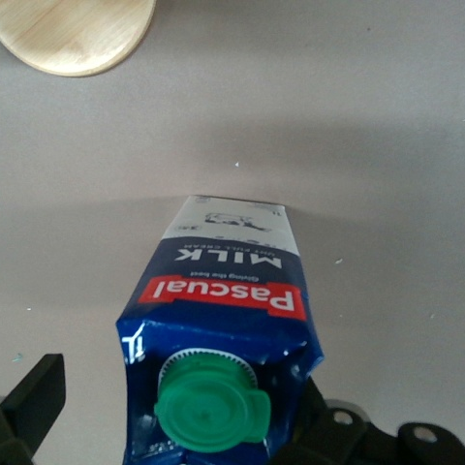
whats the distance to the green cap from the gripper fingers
About 5 centimeters straight-line.
